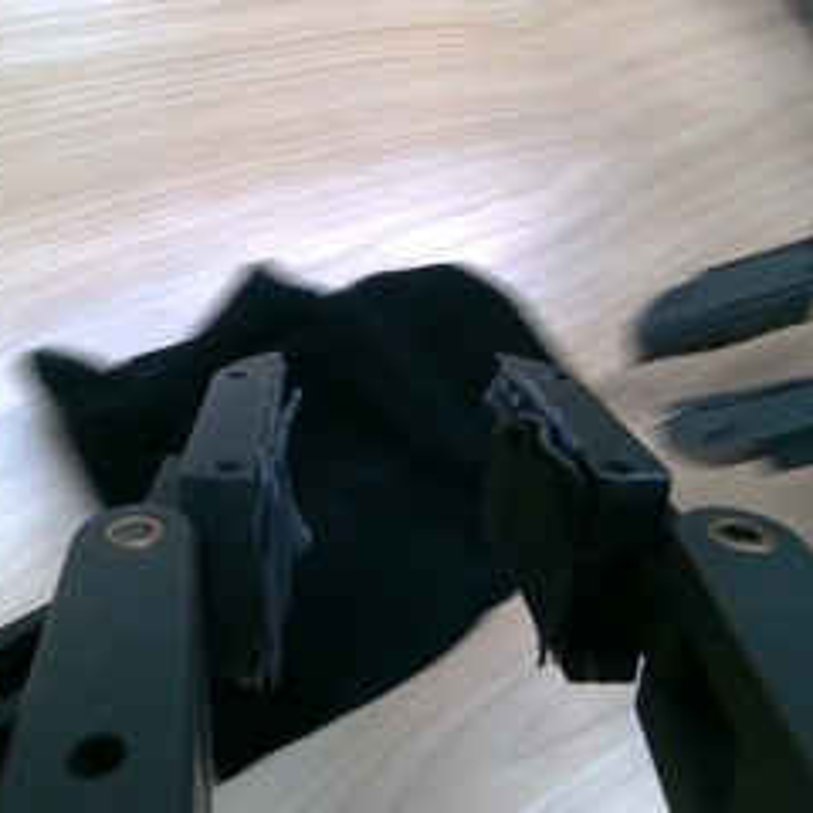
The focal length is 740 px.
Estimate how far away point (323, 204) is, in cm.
19.3
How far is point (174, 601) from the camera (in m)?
0.064
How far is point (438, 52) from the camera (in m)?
0.220
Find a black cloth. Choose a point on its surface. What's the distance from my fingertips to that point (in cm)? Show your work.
Where the fingertips would meet: pixel (347, 374), depth ≈ 10.8 cm
Black cloth: pixel (391, 343), depth ≈ 17.7 cm
Forward = object depth − fingertip depth = 17.7 − 10.8 = 6.9 cm
Right of the fingertips ≈ 1.4 cm
Down from the fingertips ≈ -1.0 cm
Distance = √(forward² + right² + down²) = √(6.9² + 1.4² + (-1.0)²) = 7.1 cm
